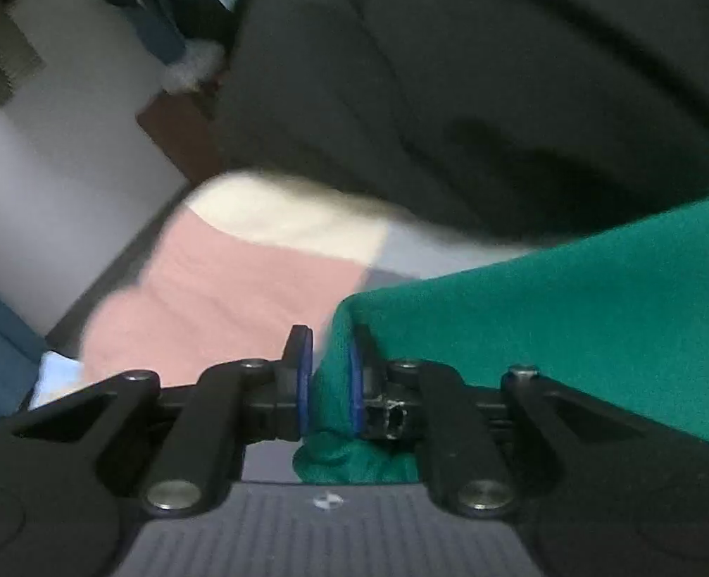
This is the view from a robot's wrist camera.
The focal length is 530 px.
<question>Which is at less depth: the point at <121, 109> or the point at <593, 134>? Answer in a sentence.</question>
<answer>The point at <593, 134> is nearer.</answer>
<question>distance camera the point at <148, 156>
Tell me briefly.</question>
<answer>1.67 m.</answer>
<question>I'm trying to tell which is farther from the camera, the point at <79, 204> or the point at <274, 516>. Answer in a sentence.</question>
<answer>The point at <79, 204> is more distant.</answer>
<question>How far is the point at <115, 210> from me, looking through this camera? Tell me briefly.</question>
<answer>1.69 m from the camera.</answer>
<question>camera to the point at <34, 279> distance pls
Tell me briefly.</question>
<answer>Roughly 1.60 m from the viewpoint.</answer>
